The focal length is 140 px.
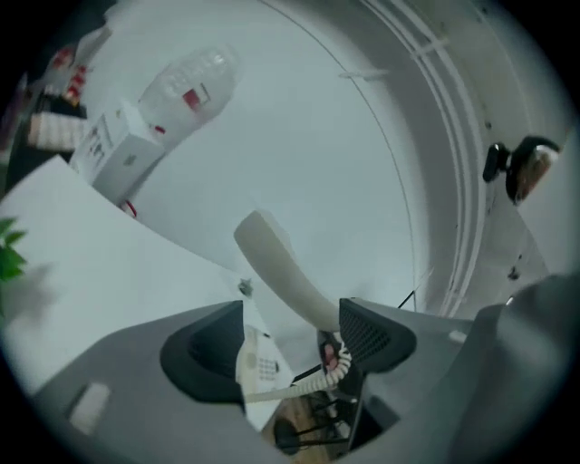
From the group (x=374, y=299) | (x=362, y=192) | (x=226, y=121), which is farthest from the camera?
(x=374, y=299)

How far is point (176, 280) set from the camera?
0.993 feet

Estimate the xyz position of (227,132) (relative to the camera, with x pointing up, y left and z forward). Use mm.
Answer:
(510, 319, 568)

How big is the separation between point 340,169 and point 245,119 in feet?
1.993

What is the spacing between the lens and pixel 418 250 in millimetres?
1216

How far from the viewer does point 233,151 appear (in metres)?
0.600

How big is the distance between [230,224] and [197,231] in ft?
0.613

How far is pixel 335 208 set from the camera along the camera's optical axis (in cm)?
81.5

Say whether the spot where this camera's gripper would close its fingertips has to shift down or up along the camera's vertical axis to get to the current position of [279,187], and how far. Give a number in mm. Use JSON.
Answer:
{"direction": "up", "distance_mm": 296}

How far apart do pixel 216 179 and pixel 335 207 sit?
68.9 cm

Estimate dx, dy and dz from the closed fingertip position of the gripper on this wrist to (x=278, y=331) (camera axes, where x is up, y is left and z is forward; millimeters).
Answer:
(-709, 102, 813)

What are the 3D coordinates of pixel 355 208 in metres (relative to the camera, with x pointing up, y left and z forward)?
(0.160, -0.431, 0.852)

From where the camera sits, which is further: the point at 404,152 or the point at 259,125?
the point at 404,152

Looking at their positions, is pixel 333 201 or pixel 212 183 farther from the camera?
pixel 333 201

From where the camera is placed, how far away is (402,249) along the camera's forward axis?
1.108 meters

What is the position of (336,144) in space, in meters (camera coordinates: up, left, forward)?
(0.538, -0.278, 0.724)

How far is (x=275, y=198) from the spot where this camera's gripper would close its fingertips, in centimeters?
65.0

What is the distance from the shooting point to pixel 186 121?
448mm

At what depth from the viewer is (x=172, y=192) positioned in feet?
1.832

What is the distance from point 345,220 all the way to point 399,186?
62.5 centimetres

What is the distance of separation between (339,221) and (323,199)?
7.00 inches

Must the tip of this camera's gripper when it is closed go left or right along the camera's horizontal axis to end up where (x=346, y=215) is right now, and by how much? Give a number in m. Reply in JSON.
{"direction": "right", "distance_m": 0.353}

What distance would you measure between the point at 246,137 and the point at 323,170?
46.3cm

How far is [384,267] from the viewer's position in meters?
1.081

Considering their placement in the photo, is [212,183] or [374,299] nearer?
[212,183]

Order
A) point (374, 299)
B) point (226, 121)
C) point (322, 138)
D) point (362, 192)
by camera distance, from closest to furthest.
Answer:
point (226, 121) → point (322, 138) → point (362, 192) → point (374, 299)

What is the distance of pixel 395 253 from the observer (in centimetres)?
108.2
